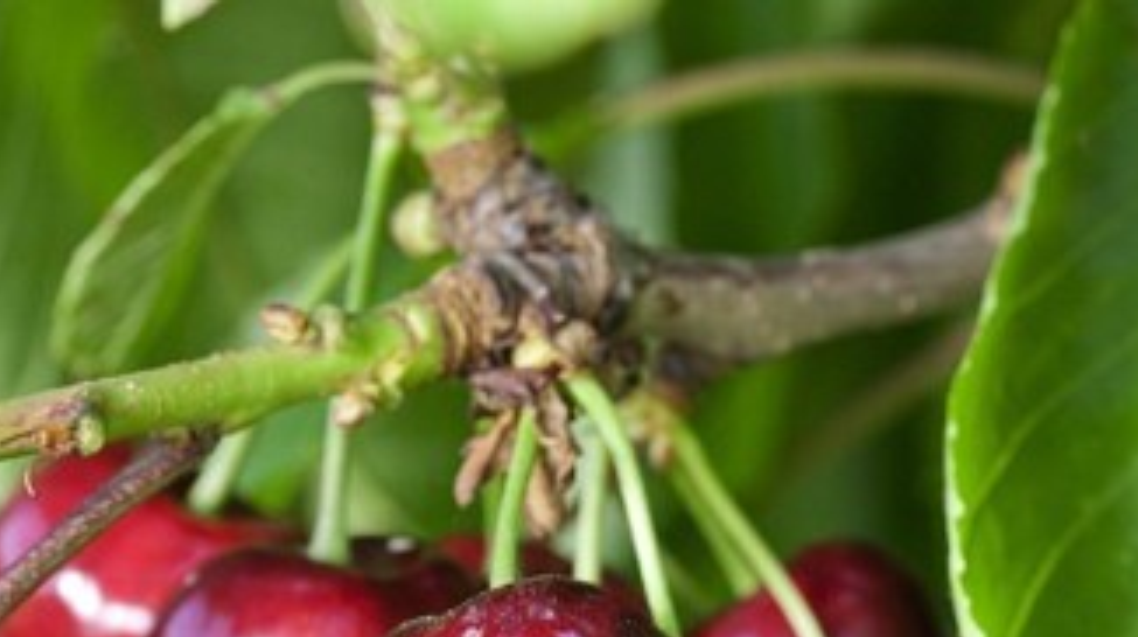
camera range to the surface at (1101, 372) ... 30.9cm
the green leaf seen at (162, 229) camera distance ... 33.5cm
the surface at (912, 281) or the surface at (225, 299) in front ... The surface at (912, 281)
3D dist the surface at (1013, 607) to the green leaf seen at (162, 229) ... 8.2cm
